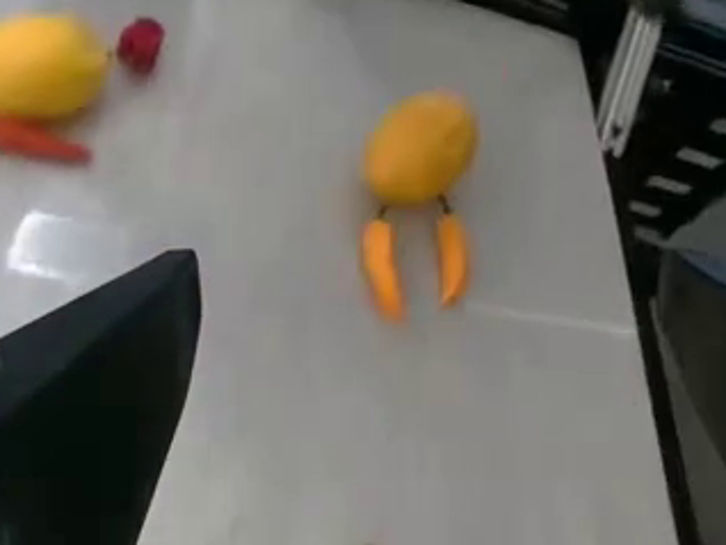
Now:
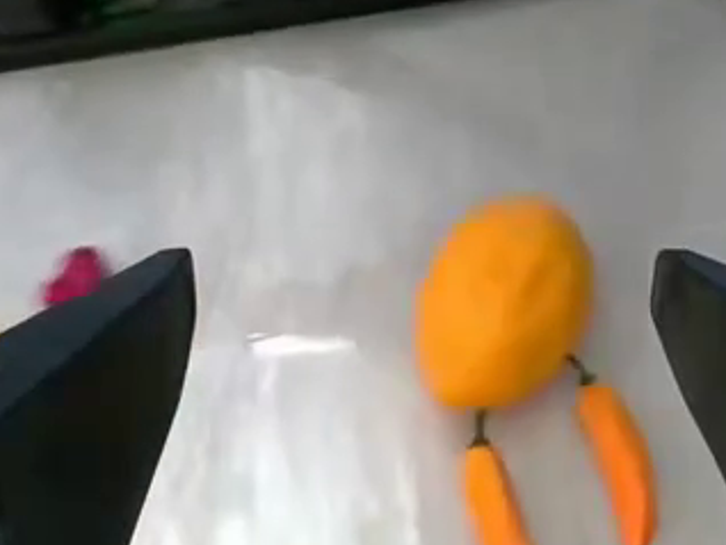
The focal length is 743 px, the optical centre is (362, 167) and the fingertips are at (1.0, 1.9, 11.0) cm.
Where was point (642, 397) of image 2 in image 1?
[474, 233]
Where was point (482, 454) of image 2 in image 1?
[382, 224]
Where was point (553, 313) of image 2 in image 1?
[454, 159]
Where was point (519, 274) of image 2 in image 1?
[446, 127]
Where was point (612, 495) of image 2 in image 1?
[441, 274]
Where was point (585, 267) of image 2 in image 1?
[474, 143]
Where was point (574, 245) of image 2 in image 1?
[474, 128]
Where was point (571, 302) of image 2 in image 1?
[463, 158]
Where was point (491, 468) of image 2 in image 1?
[386, 228]
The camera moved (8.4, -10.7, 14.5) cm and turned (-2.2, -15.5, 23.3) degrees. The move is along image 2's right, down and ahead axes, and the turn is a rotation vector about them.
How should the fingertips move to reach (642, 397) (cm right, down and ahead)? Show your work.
Same point in image 1: (474, 233)
Lens distortion: small
Without the rotation = (474, 233) rotated by (2.2, 15.5, -23.3) degrees = (701, 113)
Disparity in y = 113 − 397 = -284 px
Pixels from centre = 113 − 167 = -54 px
Depth = (focal length × move down − pixels from centre × move ahead) ÷ disparity = (743 × (-10.7) − (-54) × 14.5) ÷ (-284) = (-7950.1 − (-783)) ÷ (-284) = -7167.1 ÷ (-284) = 25.2 cm
Right of the camera = (x − centre x) × depth ÷ focal length = (642 − 362) × 25.2 ÷ 743 = 9.5 cm
Down from the camera = (y − centre y) × depth ÷ focal length = (397 − 167) × 25.2 ÷ 743 = 7.8 cm
Offset = (right, down, depth) − fingertips = (9.5, 7.8, 25.2) − (1.0, 1.9, 11.0) = (8.5, 5.9, 14.2) cm
Between the fingers? no
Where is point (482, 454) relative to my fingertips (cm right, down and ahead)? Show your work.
Same point in image 1: (382, 224)
Lens distortion: small
Without the rotation = (382, 224) rotated by (2.2, 15.5, -23.3) degrees = (600, 143)
Disparity in y = 143 − 454 = -311 px
Pixels from centre = 143 − 167 = -24 px
Depth = (focal length × move down − pixels from centre × move ahead) ÷ disparity = (743 × (-10.7) − (-24) × 14.5) ÷ (-311) = (-7950.1 − (-348)) ÷ (-311) = -7602.1 ÷ (-311) = 24.4 cm
Right of the camera = (x − centre x) × depth ÷ focal length = (482 − 362) × 24.4 ÷ 743 = 3.9 cm
Down from the camera = (y − centre y) × depth ÷ focal length = (454 − 167) × 24.4 ÷ 743 = 9.4 cm
Offset = (right, down, depth) − fingertips = (3.9, 9.4, 24.4) − (1.0, 1.9, 11.0) = (2.9, 7.5, 13.4) cm
Between the fingers? no
